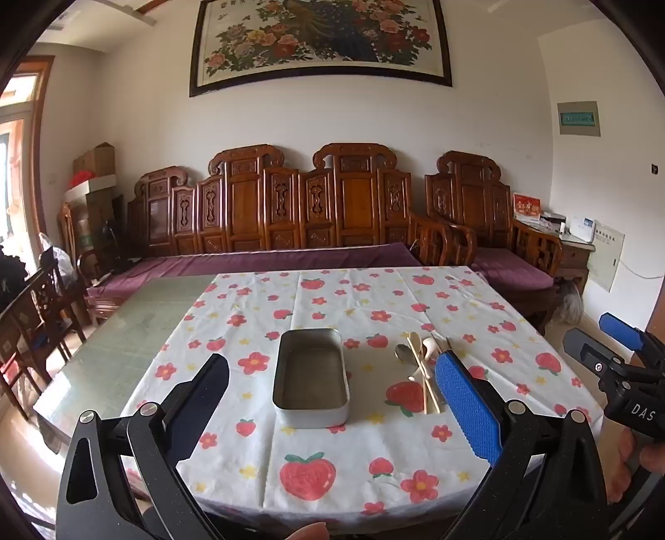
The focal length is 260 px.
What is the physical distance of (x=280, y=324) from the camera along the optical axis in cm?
63.7

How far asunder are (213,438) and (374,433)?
26.6cm

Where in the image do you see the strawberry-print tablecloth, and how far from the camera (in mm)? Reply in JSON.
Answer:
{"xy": [332, 299], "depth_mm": 748}

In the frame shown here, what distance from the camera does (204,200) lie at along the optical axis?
1492mm

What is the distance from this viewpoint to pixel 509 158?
4.600 ft

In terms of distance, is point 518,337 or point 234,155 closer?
point 518,337

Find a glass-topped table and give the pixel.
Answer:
(137, 333)

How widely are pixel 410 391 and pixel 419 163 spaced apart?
4.909 ft

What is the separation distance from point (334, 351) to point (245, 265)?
936mm

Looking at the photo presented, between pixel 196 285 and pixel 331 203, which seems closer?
pixel 196 285

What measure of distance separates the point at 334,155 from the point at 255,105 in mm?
643

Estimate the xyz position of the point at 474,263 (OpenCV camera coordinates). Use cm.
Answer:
(74.3, -9.8, 119.1)

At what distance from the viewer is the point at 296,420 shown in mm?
353

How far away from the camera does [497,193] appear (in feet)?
4.771

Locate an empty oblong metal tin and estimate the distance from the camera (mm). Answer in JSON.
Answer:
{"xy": [309, 377], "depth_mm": 472}

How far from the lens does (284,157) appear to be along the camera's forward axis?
1.463 metres

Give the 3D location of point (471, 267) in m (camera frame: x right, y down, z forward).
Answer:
(0.698, -0.077, 1.141)

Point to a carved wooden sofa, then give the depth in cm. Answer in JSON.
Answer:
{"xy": [291, 207], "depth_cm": 150.8}

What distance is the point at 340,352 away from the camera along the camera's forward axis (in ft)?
1.698

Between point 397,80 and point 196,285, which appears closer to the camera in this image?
point 196,285

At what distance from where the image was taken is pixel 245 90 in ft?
4.124
